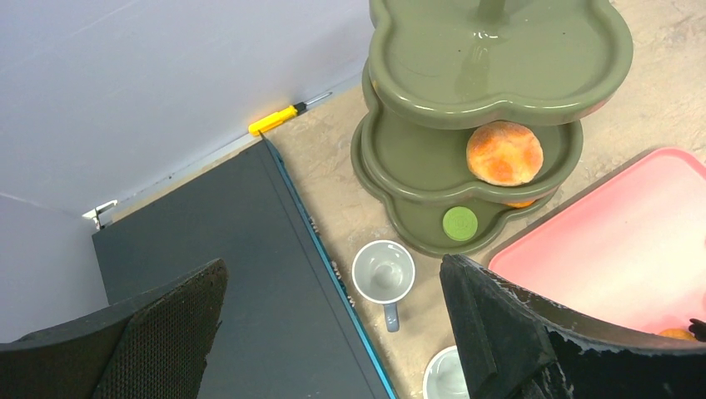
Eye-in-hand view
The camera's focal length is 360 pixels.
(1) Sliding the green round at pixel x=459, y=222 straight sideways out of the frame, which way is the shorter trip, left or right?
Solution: right
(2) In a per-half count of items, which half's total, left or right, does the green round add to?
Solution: right
